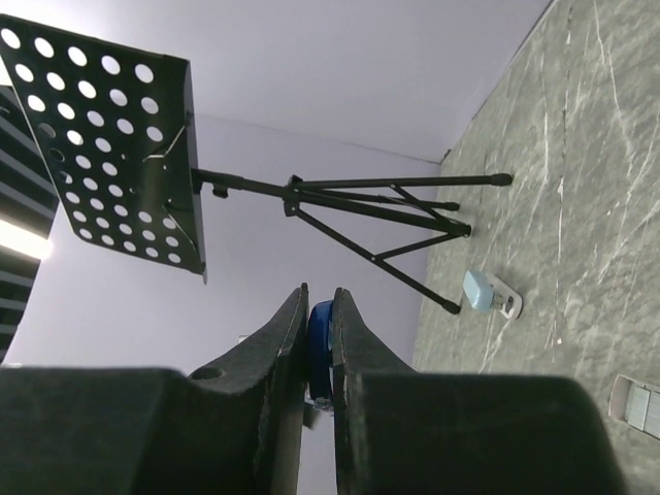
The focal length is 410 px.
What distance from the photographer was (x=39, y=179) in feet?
7.74

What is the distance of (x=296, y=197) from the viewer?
63.0cm

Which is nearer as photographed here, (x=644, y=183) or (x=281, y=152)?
(x=644, y=183)

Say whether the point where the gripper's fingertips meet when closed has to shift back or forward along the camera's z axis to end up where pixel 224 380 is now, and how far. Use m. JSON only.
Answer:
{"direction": "back", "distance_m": 0.110}

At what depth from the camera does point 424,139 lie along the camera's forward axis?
95.3 cm

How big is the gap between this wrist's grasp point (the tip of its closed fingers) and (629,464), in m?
0.26

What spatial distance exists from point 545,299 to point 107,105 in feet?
1.87

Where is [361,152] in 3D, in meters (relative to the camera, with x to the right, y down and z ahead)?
(0.061, -0.237, 1.032)

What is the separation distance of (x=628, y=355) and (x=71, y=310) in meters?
0.99

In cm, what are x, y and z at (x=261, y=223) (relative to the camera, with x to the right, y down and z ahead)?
(-17.9, -5.2, 95.5)

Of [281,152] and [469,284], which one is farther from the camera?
[281,152]

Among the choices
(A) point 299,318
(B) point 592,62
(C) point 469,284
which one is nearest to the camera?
(A) point 299,318

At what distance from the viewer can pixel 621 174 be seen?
335mm

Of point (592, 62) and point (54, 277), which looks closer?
point (592, 62)

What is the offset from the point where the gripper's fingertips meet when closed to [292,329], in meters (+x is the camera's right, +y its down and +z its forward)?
(-0.006, 0.003, -0.047)

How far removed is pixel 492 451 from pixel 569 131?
1.593ft

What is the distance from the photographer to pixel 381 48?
2.373 ft

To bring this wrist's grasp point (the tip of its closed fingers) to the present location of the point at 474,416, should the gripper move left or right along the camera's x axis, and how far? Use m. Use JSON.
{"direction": "right", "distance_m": 0.016}

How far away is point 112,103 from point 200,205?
0.570 ft

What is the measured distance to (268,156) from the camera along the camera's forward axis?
1017mm

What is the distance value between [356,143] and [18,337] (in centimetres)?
87.8

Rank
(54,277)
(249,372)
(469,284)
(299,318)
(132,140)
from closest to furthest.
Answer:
(249,372) < (299,318) < (469,284) < (132,140) < (54,277)

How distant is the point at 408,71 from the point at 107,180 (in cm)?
55.7

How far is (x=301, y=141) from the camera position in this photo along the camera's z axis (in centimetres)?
103.0

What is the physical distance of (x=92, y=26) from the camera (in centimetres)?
81.9

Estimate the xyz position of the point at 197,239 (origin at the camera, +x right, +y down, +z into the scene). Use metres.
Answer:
(-0.224, -0.009, 0.648)

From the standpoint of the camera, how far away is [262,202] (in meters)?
0.97
